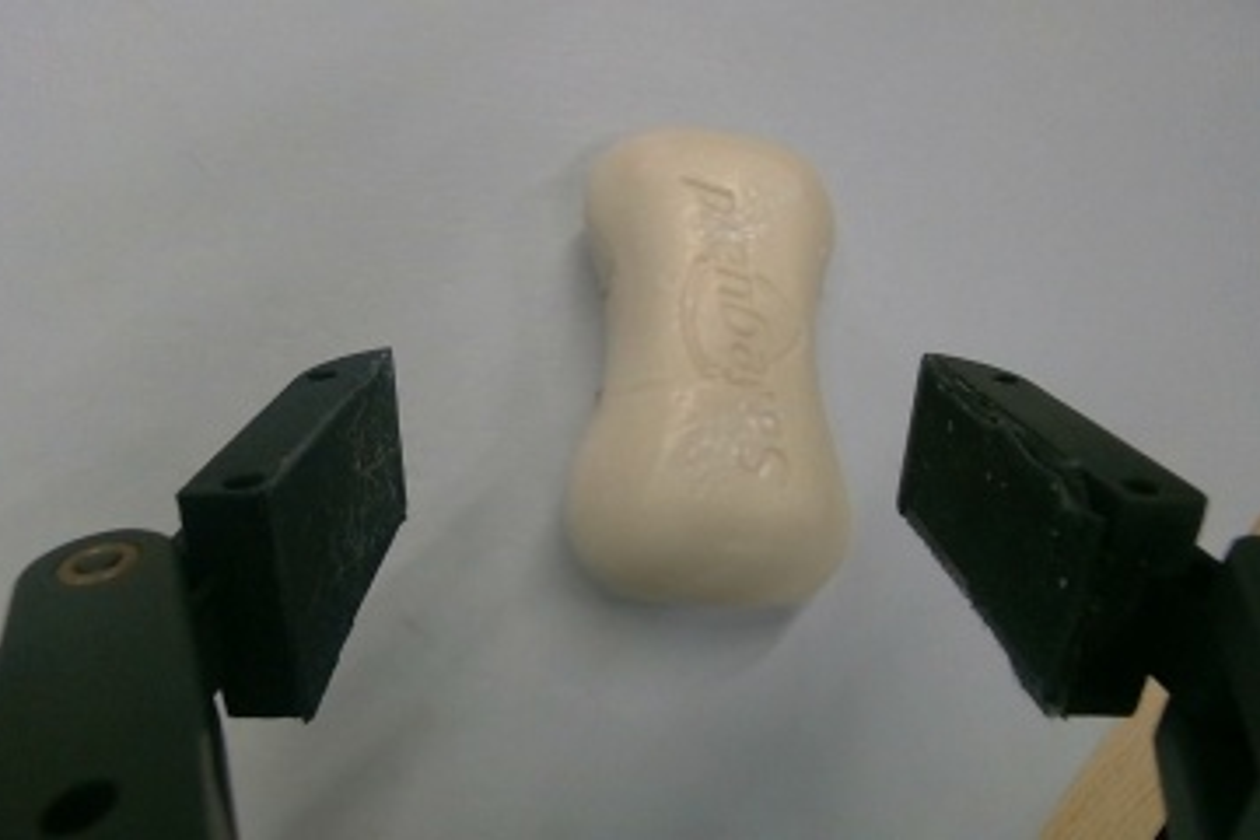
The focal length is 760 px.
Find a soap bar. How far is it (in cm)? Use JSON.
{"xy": [705, 512], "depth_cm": 12.3}
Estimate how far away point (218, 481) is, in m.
0.073
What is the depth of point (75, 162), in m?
0.154
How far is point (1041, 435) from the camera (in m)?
0.082
